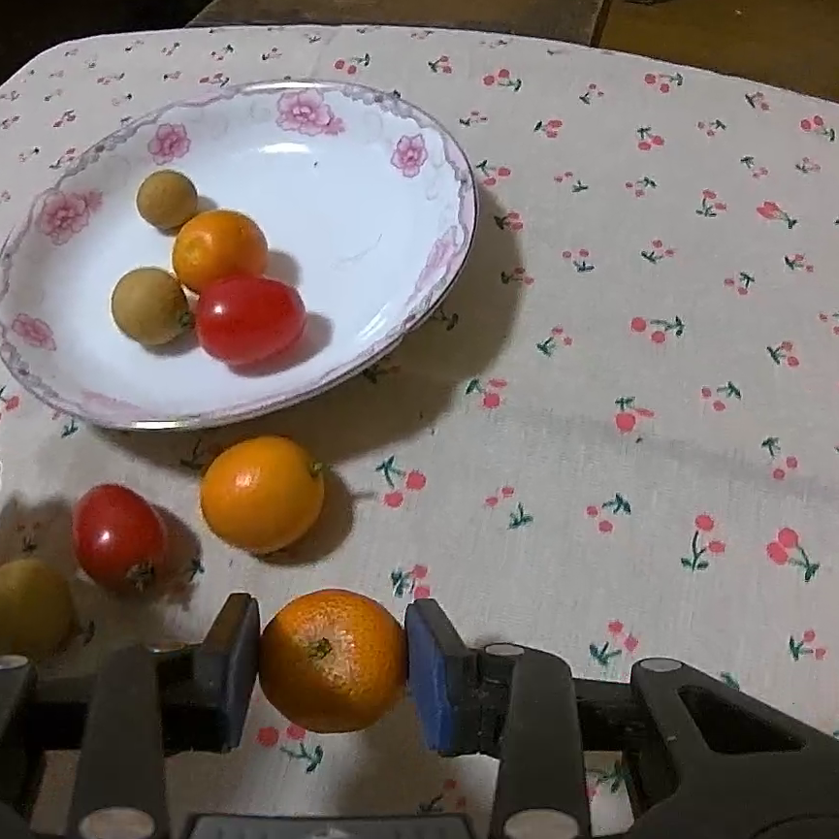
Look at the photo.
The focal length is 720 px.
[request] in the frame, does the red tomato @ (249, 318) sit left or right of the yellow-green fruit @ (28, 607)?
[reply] right
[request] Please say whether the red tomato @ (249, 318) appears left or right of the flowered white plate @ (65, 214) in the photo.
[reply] right
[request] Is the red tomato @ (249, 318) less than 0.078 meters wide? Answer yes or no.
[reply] yes
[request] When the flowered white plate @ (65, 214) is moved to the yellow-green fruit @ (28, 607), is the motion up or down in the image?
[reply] down
